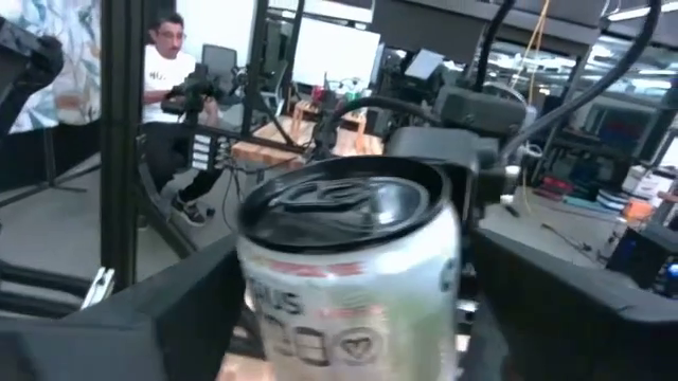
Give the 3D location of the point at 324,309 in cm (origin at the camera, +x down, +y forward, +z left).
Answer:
(2.6, 7.4, 0.3)

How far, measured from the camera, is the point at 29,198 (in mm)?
2337

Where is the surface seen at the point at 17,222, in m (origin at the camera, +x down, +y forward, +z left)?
(0.207, 2.061, 1.929)

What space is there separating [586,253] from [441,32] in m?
2.493

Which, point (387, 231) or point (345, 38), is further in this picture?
point (345, 38)

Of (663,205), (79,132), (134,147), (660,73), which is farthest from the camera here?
(660,73)

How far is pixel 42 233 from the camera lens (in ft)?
6.606

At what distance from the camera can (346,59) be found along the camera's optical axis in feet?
8.569

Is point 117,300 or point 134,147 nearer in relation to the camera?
point 117,300

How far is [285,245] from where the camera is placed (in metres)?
0.075

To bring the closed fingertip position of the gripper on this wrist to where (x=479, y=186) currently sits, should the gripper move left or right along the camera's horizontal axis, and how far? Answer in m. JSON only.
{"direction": "right", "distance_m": 0.059}

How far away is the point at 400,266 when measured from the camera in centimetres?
7.3

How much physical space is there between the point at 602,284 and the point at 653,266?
11.837 ft

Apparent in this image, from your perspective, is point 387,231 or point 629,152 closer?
point 387,231

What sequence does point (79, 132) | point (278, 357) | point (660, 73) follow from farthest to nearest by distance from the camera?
point (660, 73) → point (79, 132) → point (278, 357)

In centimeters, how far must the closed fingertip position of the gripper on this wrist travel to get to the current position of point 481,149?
9.1

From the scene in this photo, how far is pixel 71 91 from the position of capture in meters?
2.482

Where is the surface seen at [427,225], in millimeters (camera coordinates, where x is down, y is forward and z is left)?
(8, 78, -20)

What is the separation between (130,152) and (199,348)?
0.406 metres

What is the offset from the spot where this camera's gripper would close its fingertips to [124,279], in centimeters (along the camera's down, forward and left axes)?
(10.6, 35.7, 30.0)

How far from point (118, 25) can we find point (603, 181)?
5.052 meters

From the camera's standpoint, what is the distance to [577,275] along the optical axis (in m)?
0.073

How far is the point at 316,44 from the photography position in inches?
101.94

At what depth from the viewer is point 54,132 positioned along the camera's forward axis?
8.291 ft

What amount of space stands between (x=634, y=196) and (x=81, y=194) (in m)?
5.078

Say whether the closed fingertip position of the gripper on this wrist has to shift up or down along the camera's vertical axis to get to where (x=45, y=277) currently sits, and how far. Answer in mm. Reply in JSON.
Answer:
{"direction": "down", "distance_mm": 121}
